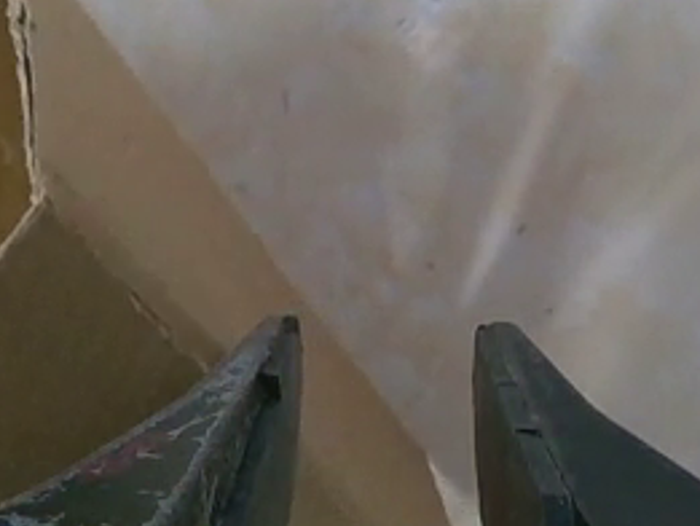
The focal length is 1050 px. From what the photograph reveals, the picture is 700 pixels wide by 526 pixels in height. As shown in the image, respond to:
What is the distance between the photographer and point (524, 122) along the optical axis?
0.26 metres

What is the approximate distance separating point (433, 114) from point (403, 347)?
2.49 inches

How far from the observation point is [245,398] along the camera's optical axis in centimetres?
11.4

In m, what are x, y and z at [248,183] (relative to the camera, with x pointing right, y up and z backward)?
(-0.030, 0.024, -0.314)

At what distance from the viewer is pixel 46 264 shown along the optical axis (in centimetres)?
14.0

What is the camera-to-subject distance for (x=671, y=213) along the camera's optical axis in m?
0.24

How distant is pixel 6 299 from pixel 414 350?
0.16m

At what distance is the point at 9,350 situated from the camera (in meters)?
0.14

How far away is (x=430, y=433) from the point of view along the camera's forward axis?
0.926 ft

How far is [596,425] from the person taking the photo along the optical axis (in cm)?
10.3

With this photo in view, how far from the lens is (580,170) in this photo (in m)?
0.26

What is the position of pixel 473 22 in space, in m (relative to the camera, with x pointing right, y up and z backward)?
(0.032, 0.063, -0.270)

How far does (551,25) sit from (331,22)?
68 mm

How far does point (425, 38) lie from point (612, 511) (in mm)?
212

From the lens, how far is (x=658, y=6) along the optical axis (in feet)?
0.79

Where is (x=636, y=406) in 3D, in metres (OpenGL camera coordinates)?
(0.069, -0.034, -0.250)

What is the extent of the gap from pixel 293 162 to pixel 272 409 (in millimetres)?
186
